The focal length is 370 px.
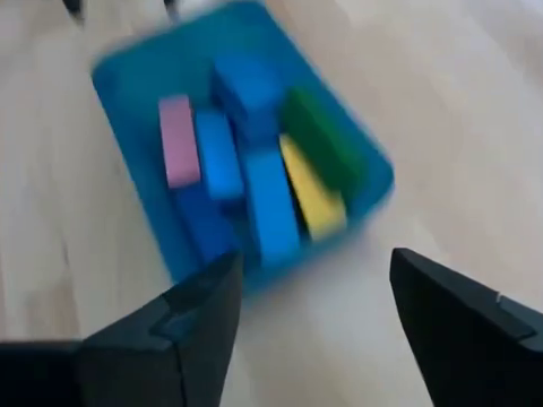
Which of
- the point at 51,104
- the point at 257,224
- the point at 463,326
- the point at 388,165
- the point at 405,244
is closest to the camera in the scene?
the point at 463,326

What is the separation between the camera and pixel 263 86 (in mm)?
240

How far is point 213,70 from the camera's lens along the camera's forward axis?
25.8cm

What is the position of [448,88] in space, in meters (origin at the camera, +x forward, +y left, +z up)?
(0.283, -0.141, 0.091)

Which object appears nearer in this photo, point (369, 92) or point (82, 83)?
point (369, 92)

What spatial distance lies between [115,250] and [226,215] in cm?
8.4

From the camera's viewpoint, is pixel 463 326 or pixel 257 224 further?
pixel 257 224

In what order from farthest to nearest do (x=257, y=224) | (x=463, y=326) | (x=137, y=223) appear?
(x=137, y=223), (x=257, y=224), (x=463, y=326)

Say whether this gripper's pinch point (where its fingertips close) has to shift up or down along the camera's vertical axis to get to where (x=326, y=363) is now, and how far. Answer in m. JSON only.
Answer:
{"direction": "down", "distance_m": 0.075}

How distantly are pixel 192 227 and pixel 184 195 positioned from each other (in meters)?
0.024

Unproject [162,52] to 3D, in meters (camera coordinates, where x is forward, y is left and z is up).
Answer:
(0.248, 0.073, 0.101)

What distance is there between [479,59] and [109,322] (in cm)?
34.2

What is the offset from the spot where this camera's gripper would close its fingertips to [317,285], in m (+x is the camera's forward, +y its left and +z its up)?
(0.122, -0.014, -0.033)

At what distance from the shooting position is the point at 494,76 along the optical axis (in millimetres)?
283

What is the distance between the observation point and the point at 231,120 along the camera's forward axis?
259 millimetres

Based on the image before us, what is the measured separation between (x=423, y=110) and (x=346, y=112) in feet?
0.349

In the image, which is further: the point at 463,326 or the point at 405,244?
the point at 405,244

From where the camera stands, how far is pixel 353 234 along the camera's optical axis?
24.2cm

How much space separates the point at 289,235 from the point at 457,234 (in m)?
0.116

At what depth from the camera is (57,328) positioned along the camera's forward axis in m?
0.242

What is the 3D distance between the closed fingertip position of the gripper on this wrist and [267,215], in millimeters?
102

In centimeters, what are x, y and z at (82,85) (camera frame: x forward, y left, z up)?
(33.7, 17.1, 10.7)

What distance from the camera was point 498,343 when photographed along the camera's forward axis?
5.8 cm

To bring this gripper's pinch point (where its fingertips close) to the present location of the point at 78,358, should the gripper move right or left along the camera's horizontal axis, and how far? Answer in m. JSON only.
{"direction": "left", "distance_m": 0.034}

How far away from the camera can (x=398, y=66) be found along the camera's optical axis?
299 mm

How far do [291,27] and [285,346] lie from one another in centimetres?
27.4

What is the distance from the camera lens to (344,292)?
0.227 metres
